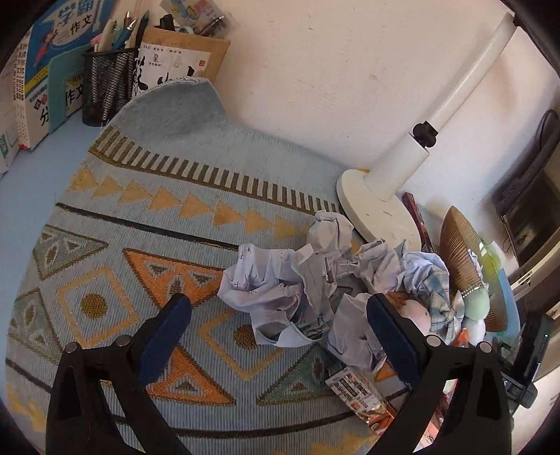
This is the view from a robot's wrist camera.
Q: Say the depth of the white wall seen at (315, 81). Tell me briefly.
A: Estimated at 8.7 in.
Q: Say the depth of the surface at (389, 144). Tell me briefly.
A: Estimated at 11.5 in.
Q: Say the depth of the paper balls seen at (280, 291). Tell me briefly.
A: Estimated at 4.3 in.
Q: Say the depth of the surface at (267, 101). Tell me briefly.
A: Estimated at 9.6 in.
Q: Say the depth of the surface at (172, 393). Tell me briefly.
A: Estimated at 3.2 in.
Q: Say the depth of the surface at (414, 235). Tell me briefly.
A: Estimated at 10.7 in.
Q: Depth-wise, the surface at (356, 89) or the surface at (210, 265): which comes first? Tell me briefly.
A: The surface at (210, 265), it seems.
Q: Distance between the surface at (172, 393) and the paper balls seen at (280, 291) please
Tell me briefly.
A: 3.4 in
